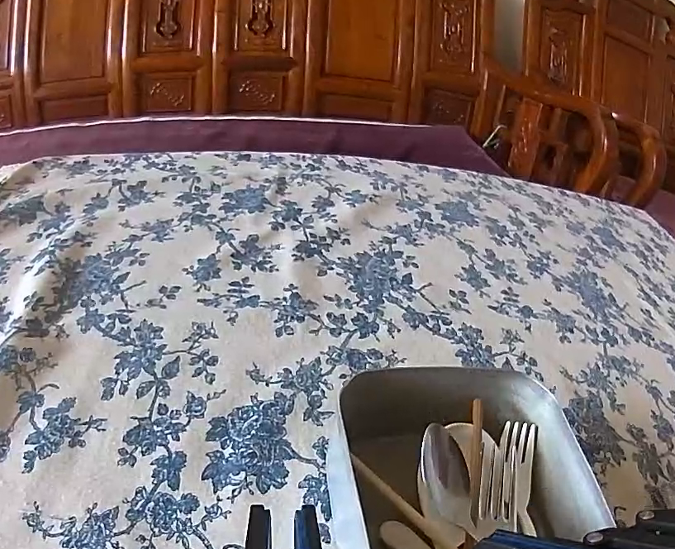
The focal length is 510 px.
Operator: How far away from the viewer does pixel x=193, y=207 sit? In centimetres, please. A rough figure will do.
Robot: 50 cm
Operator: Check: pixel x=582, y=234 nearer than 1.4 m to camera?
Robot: yes
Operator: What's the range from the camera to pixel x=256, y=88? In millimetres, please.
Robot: 1207 mm
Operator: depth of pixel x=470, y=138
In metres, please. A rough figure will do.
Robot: 1.24 m
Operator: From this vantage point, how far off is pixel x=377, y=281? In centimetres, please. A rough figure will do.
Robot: 42 cm
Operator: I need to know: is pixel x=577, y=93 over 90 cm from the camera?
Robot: yes
